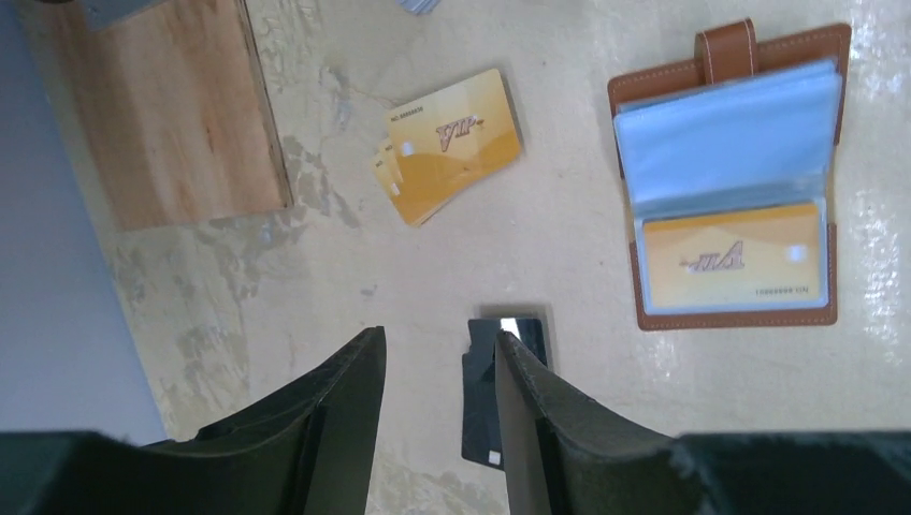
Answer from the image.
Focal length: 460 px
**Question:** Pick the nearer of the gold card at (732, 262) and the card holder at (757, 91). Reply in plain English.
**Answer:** The card holder is closer.

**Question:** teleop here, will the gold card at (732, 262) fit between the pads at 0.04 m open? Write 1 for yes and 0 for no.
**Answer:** 0

